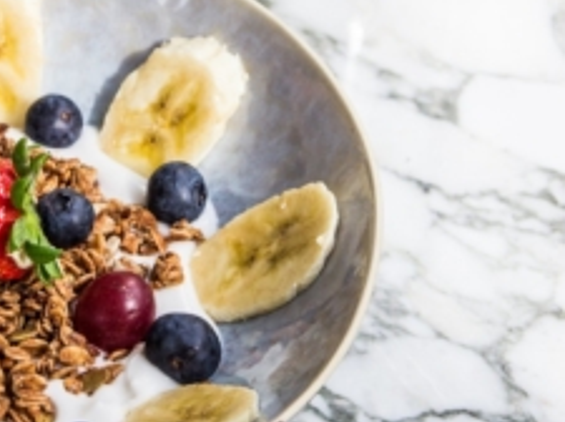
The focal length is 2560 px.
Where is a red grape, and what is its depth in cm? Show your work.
Location: (116, 310)
Edges: (86, 335), (149, 285)
Size in pixels = sqrt((149 - 86)**2 + (335 - 285)**2) = 80 px
Physical size ~ 1.9 cm
Depth = focal length * physical size / size in pixels = 2560 * 1.9 / 80 = 60.8 cm
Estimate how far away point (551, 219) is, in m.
0.672
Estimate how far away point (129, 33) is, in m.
0.683
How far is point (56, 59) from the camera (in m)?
0.685
